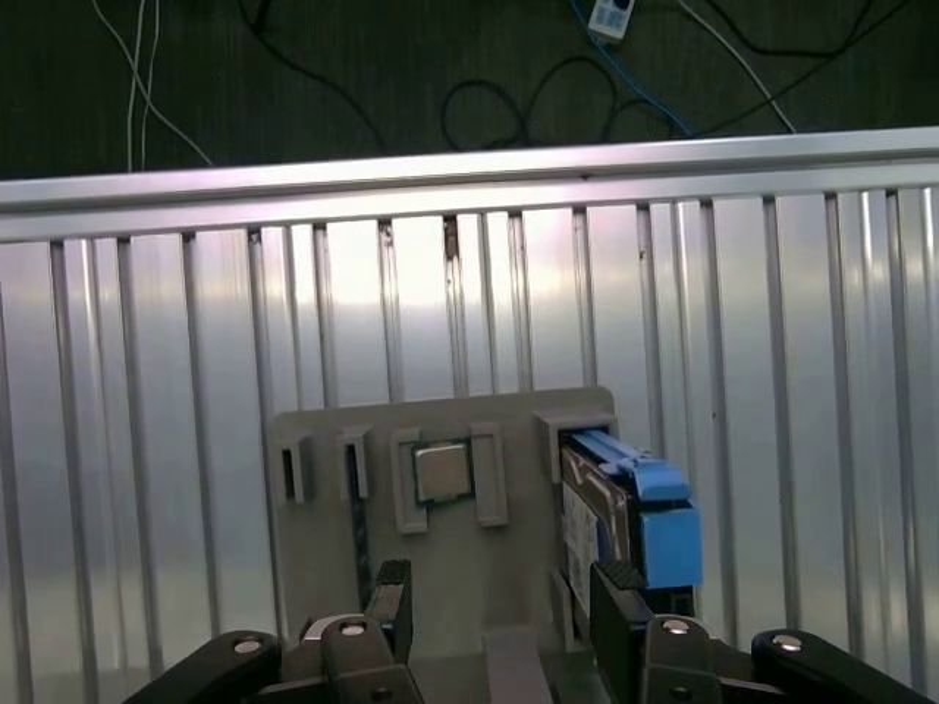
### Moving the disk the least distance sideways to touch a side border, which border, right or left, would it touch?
Right.

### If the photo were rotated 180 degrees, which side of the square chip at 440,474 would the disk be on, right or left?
Left.

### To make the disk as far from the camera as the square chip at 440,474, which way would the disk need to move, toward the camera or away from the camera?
Away from the camera.

